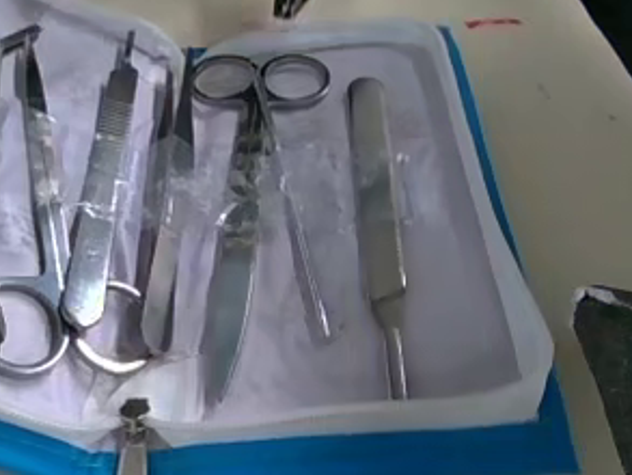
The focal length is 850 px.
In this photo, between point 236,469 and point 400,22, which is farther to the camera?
point 400,22

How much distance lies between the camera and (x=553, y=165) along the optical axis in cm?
25.6

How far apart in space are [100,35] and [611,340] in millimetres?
213

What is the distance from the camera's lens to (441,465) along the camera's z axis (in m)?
0.17

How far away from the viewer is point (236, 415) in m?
0.18

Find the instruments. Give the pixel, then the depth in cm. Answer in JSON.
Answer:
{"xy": [162, 204], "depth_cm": 22.4}

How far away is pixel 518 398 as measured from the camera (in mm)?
182

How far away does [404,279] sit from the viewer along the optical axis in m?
0.21

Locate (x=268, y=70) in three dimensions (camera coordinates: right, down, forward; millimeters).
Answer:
(-16, -54, 275)

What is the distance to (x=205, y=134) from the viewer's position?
0.25 metres

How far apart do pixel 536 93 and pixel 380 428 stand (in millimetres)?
146

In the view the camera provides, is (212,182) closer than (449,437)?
No

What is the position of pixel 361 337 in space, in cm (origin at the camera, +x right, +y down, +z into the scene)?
(1.0, 2.4, 20.2)

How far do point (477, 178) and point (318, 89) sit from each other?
0.06m

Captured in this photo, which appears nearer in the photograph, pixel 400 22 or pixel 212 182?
pixel 212 182

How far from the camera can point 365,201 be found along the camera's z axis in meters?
0.23

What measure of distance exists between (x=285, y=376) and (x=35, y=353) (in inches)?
2.24

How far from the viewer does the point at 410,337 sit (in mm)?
201
